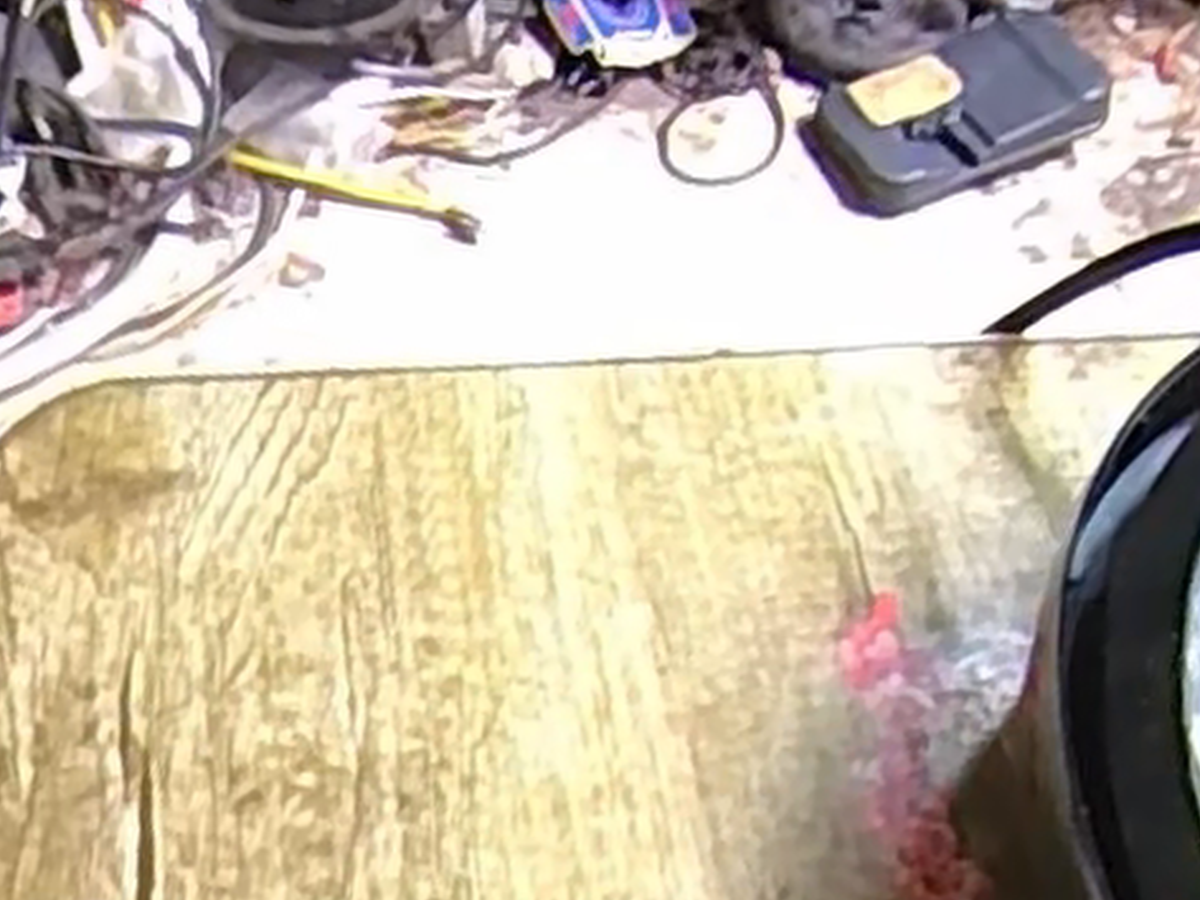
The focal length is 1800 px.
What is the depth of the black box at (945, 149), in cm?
111.2
